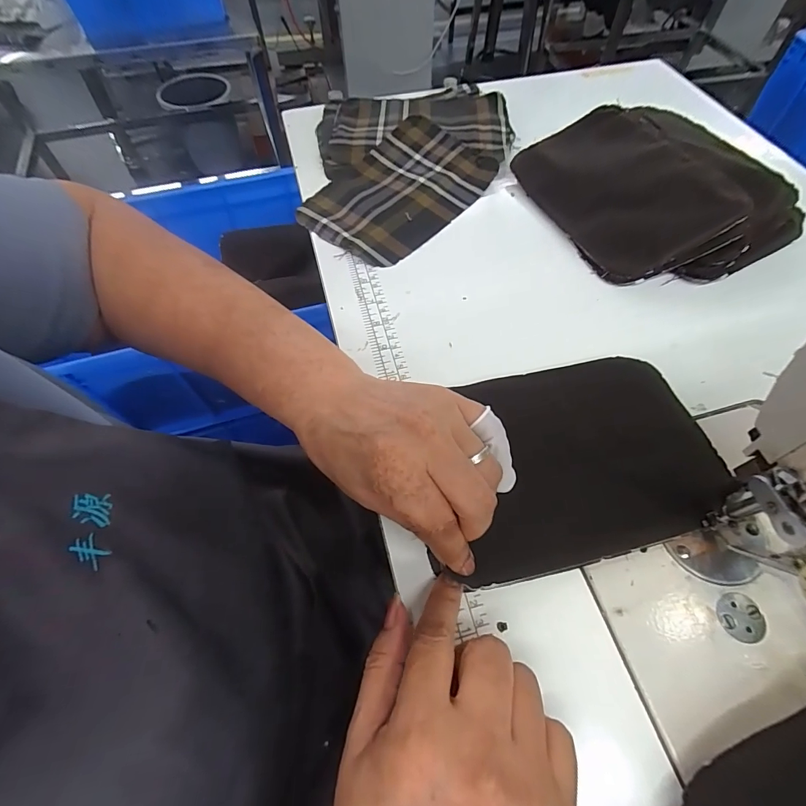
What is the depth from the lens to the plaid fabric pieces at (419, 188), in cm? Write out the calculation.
Edges: (316, 138), (514, 138)
Physical size across the line of sight ≈ 21.6 cm
Size in the image = 514 - 316 = 198 px
Focal length ≈ 400 px
Distance = focal length × physical size / size in the image = 400 × 21.6 / 198 = 43.6 cm
